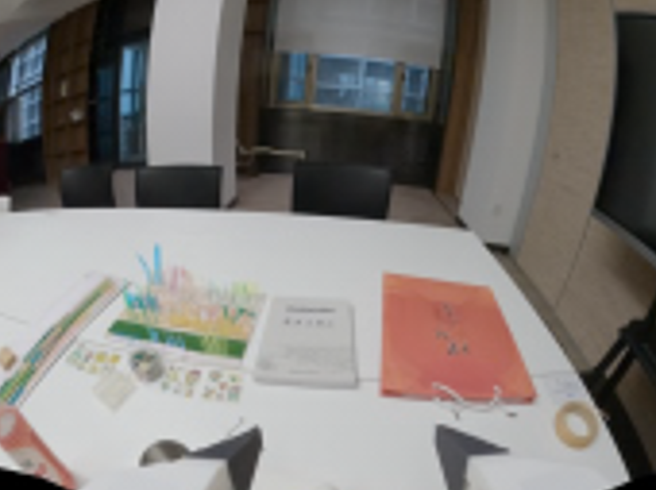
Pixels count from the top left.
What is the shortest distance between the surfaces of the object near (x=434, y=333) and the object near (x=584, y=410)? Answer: about 53 millimeters
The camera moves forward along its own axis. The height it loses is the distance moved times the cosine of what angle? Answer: about 64°
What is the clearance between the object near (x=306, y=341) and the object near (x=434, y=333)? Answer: about 44 millimeters
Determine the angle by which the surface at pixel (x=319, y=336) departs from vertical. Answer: about 89°
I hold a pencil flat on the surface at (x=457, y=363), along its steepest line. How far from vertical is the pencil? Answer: about 90°
